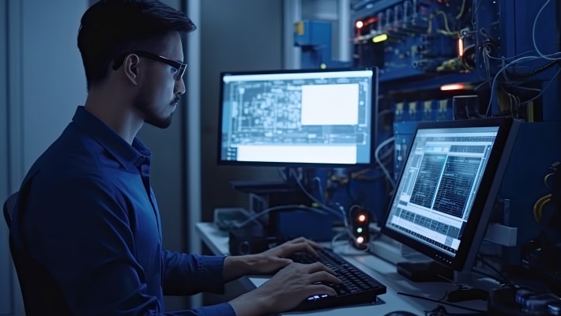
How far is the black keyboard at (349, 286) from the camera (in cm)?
119.3
